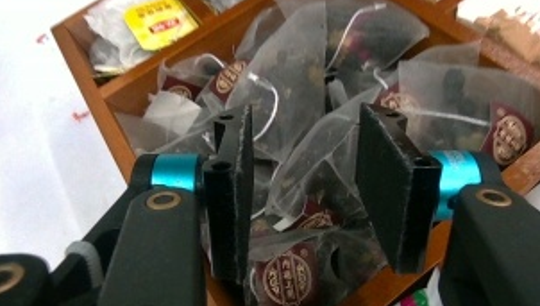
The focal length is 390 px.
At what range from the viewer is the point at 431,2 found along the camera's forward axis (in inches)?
6.08

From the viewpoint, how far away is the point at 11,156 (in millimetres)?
230

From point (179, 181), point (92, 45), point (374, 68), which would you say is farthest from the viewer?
point (92, 45)

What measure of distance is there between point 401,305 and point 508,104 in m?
0.07

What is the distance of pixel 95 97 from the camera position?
0.538ft

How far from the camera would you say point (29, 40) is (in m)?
0.29

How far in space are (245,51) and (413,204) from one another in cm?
10.2

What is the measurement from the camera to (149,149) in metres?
0.16

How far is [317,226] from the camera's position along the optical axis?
11.9cm

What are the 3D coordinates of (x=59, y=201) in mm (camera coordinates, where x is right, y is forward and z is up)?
(-110, 205, -25)

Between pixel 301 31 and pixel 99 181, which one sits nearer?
pixel 301 31

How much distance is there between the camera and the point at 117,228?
0.07m

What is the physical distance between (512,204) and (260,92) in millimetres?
94

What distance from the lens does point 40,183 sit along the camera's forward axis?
0.21 metres

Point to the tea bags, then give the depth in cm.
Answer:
(317, 122), 13.2 cm

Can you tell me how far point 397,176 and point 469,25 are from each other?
0.10 meters

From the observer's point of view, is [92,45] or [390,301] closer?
[390,301]

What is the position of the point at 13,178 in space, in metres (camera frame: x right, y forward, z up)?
(-0.146, 0.221, -0.014)
